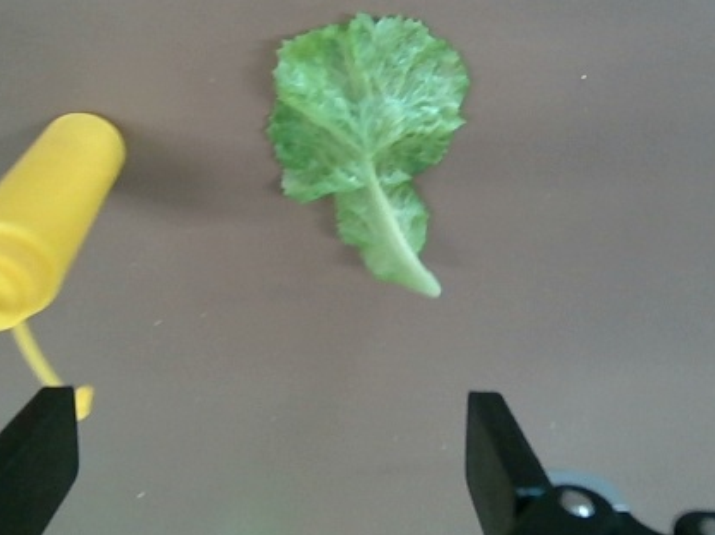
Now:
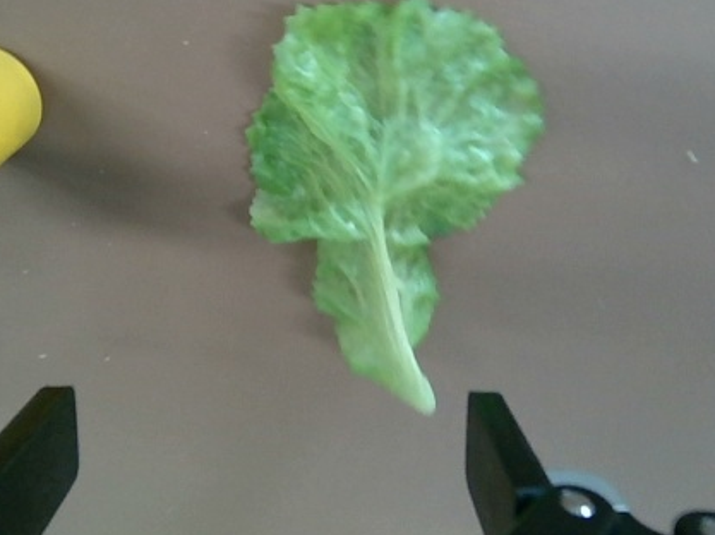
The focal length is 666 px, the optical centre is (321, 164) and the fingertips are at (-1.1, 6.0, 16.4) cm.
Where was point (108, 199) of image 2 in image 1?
[181, 200]
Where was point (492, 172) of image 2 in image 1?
[441, 120]
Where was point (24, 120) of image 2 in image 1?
[118, 158]
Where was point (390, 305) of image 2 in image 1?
[392, 228]
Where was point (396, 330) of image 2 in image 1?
[401, 243]
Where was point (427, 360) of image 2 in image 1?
[429, 262]
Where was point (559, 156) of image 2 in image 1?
[488, 95]
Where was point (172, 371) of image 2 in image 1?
[251, 313]
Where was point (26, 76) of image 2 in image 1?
[110, 128]
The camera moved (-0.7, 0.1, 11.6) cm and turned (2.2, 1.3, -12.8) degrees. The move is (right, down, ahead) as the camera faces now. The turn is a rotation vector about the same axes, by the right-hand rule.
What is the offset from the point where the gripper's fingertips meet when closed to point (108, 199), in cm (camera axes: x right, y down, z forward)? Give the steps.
In image 1: (181, 200)
Lens distortion: small
Corrected for the turn = (181, 200) rotated by (-2.2, -1.3, 12.8) degrees = (158, 192)
Disparity in x = 158 - 108 = 50 px
Pixels from centre = 158 - 321 = -163 px
Depth = (focal length * move right - pixels from centre * move ahead) / disparity = (666 * (-0.7) - (-163) * 11.6) / 50 = (-466.2 - (-1890.8)) / 50 = 1424.6 / 50 = 28.5 cm
Right of the camera = (x - centre x) * depth / focal length = (108 - 321) * 28.5 / 666 = -9.1 cm
Down from the camera = (y - centre y) * depth / focal length = (199 - 164) * 28.5 / 666 = 1.5 cm
Offset = (right, down, depth) - fingertips = (-9.1, 1.5, 28.5) - (-1.1, 6.0, 16.4) = (-8.0, -4.5, 12.1) cm
If I closed now, would that point be between the fingertips? no
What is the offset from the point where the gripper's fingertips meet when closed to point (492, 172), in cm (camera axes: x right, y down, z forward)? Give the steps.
In image 1: (441, 120)
Lens distortion: small
Corrected for the turn = (441, 120) rotated by (-2.2, -1.3, 12.8) degrees = (429, 171)
Disparity in x = 429 - 492 = -63 px
Pixels from centre = 429 - 321 = 108 px
Depth = (focal length * move right - pixels from centre * move ahead) / disparity = (666 * (-0.7) - 108 * 11.6) / (-63) = (-466.2 - 1252.8) / (-63) = -1719 / (-63) = 27.3 cm
Right of the camera = (x - centre x) * depth / focal length = (492 - 321) * 27.3 / 666 = 7.0 cm
Down from the camera = (y - centre y) * depth / focal length = (172 - 164) * 27.3 / 666 = 0.3 cm
Offset = (right, down, depth) - fingertips = (7.0, 0.3, 27.3) - (-1.1, 6.0, 16.4) = (8.1, -5.7, 10.9) cm
If I closed now, would that point be between the fingertips? no
